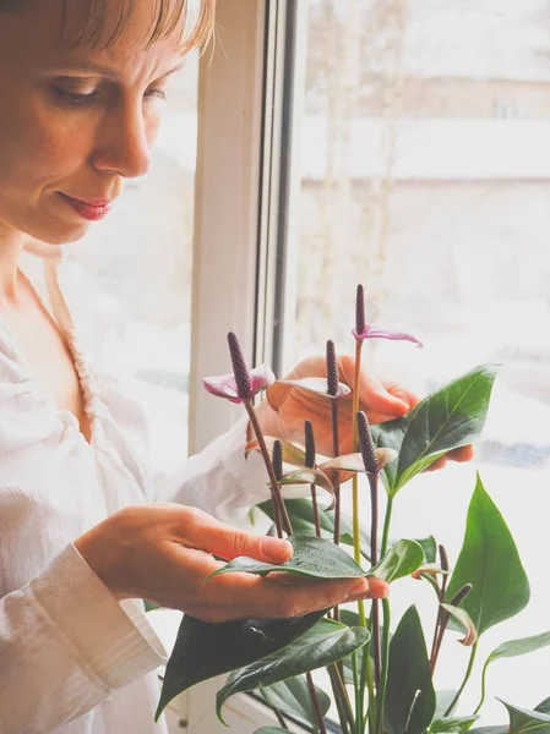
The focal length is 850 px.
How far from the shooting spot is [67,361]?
2.85ft

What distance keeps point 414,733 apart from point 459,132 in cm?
53

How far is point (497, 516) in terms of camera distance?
623 millimetres

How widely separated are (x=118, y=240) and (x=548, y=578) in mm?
734

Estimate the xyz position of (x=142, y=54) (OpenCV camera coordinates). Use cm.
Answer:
(-9, -22, 61)

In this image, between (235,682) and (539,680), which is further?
(539,680)

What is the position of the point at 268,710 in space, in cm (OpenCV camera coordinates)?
(-1, 40, 99)

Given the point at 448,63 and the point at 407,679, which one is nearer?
the point at 407,679

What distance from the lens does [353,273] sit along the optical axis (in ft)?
3.01

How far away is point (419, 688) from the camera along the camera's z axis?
59 cm

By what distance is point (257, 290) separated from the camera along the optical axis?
1000mm

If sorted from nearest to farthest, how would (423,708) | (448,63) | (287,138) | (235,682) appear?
1. (235,682)
2. (423,708)
3. (448,63)
4. (287,138)

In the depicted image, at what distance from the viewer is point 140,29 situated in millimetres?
593

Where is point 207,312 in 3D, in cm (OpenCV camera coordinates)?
(-8, -7, 102)

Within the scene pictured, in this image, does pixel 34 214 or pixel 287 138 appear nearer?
pixel 34 214

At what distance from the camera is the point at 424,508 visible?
35.4 inches

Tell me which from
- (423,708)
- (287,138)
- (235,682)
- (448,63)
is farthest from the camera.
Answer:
(287,138)

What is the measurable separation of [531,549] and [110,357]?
2.16 feet

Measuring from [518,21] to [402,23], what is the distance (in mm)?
129

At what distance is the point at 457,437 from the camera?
0.58 m

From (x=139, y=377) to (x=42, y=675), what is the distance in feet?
2.30

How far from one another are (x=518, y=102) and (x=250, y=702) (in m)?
0.73

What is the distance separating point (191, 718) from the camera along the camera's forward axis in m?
1.09
